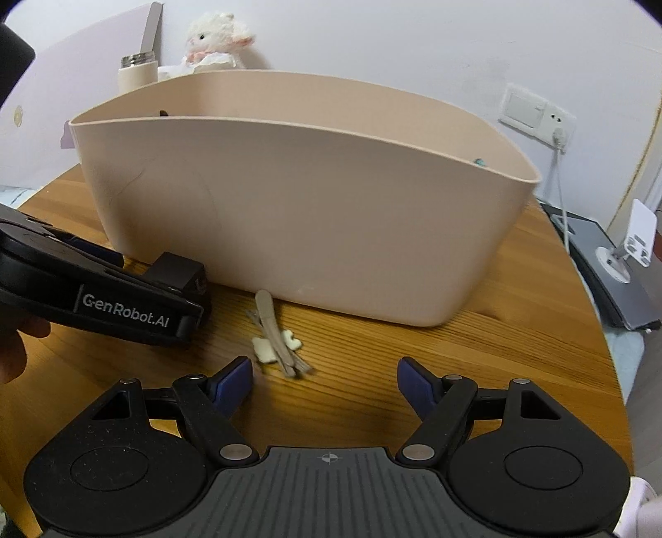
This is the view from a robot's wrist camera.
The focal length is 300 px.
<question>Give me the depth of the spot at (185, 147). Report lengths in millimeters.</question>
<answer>114</answer>
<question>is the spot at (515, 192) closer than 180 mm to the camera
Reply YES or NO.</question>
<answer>YES</answer>
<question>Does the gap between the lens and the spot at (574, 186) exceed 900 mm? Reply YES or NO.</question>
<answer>NO</answer>
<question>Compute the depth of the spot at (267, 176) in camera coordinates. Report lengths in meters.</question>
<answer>0.12</answer>
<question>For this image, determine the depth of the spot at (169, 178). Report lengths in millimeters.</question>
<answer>129</answer>
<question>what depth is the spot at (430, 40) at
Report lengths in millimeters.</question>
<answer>402</answer>
